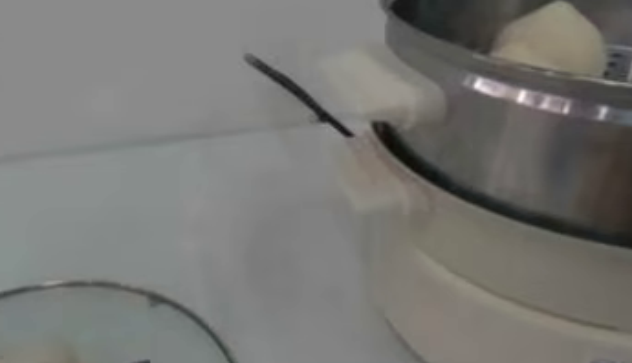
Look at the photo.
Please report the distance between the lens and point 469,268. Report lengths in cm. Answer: around 36.1 centimeters
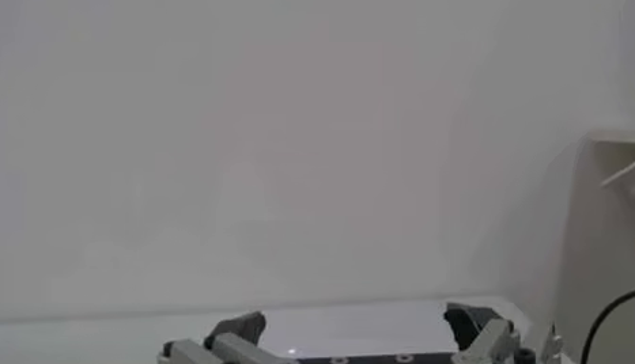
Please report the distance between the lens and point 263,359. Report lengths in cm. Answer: around 15.6 centimeters
